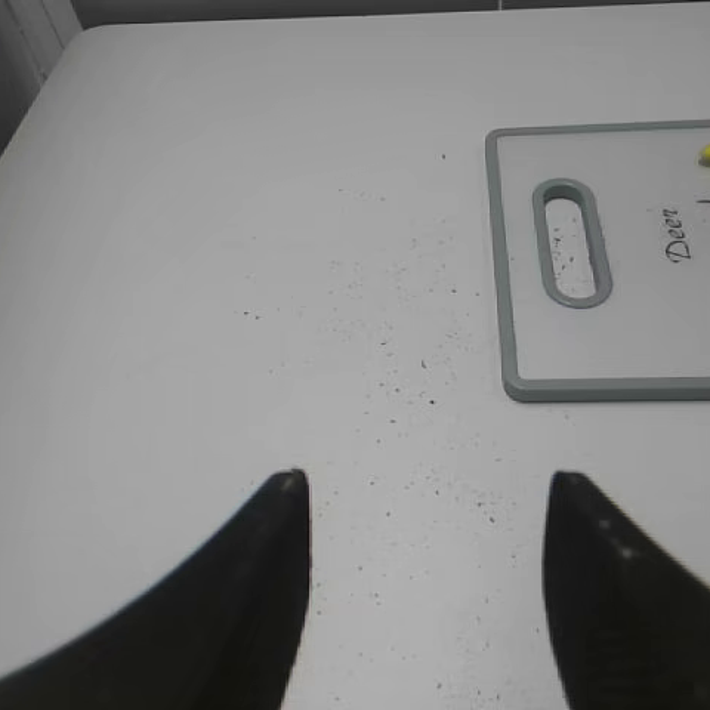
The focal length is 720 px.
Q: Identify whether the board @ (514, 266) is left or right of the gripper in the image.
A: right
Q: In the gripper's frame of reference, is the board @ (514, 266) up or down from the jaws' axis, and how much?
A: 46 mm down
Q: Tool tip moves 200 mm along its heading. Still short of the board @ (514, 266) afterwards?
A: yes
